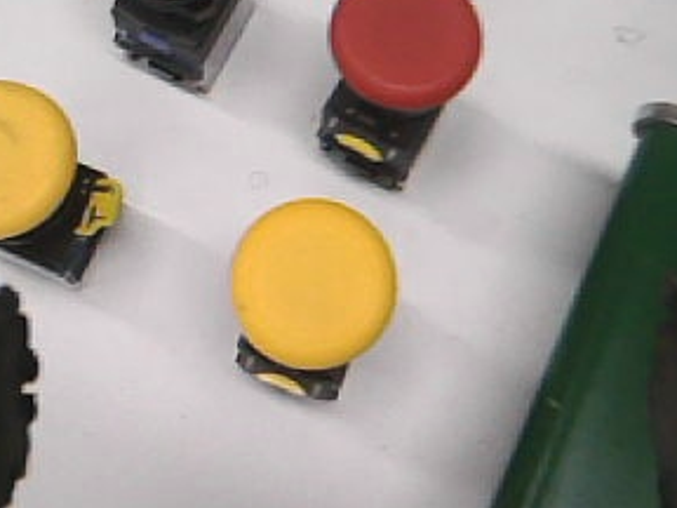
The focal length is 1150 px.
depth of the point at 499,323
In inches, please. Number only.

13.2

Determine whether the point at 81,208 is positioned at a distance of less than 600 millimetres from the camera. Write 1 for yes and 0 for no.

1

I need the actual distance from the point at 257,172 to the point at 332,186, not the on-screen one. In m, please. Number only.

0.023

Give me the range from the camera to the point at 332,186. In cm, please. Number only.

34.3

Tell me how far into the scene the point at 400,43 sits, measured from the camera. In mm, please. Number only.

276

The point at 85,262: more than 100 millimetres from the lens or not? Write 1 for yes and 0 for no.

1

